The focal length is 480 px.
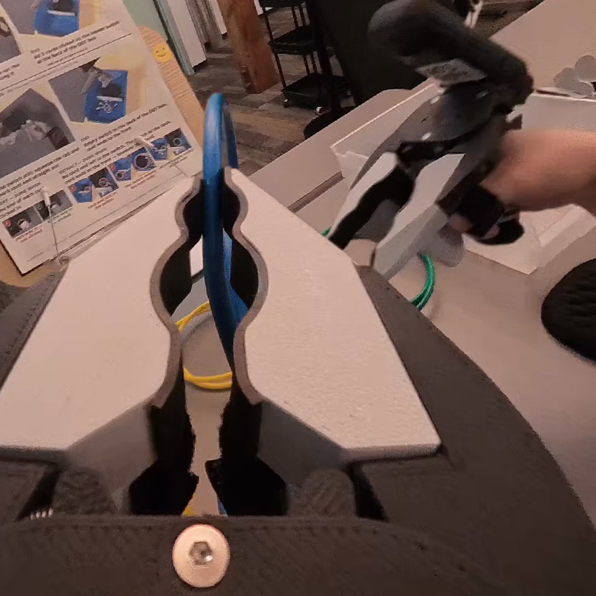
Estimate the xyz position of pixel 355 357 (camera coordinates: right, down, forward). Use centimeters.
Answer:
(0.8, 0.8, 8.2)

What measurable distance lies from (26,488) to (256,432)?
1.26 inches

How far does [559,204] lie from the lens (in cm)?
35.2

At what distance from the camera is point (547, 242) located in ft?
1.719

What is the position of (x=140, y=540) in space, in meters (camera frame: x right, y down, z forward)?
(-0.017, 0.025, 0.054)

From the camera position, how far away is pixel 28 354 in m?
0.074

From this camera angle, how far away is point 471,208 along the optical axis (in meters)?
0.326

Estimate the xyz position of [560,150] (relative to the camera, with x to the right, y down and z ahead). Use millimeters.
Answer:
(164, -100, 333)

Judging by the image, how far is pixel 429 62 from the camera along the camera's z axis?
1.065ft

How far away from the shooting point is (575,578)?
0.207 ft

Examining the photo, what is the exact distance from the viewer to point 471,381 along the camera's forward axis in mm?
81

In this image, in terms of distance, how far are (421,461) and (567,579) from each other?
17 millimetres

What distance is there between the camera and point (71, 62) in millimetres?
523

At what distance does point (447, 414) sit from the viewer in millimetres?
76
